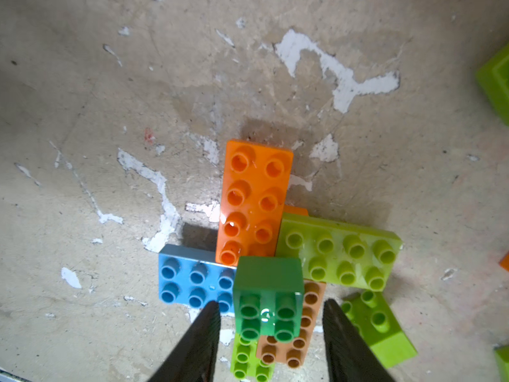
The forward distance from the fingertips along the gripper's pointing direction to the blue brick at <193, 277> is 25 millimeters.
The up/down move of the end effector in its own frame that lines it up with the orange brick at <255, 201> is 36 millimeters up.
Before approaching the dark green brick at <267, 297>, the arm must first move 2 millimeters left and 5 millimeters up.
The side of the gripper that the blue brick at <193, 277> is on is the left.
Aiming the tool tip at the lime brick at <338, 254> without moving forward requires 36 millimeters right and 9 millimeters up.
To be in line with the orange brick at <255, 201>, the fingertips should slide 8 millimeters left.
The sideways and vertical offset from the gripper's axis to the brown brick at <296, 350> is 16 millimeters right and 58 millimeters down.
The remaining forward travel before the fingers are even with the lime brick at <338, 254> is 25 millimeters.
